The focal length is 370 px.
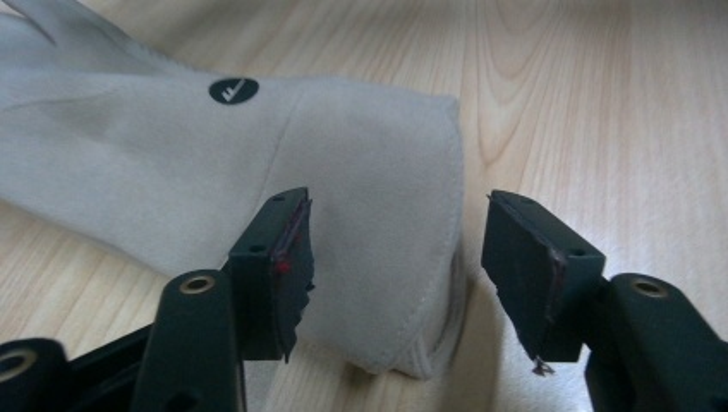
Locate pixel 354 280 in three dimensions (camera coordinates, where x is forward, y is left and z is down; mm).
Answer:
(93, 2, 18)

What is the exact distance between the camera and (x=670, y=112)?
5.35 inches

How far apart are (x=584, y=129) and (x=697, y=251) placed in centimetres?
5.3

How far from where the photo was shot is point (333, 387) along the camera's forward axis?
102mm

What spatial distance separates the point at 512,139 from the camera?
137 millimetres

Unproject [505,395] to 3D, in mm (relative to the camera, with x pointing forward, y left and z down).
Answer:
(97, -37, 49)

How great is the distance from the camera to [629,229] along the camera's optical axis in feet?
0.378

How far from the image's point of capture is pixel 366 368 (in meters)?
0.101

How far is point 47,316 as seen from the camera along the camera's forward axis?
4.78 inches

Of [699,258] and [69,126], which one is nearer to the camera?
[699,258]

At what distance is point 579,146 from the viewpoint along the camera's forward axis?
0.435 ft

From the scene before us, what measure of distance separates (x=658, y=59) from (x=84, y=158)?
22.0 centimetres

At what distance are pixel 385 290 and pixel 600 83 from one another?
0.126 meters

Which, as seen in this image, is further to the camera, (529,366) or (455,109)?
(455,109)

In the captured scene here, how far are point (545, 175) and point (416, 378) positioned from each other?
80mm

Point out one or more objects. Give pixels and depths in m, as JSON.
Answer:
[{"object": "small dark round logo", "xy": [232, 90], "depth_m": 0.139}]

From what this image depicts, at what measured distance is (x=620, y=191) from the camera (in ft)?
0.401

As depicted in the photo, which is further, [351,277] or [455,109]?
[455,109]
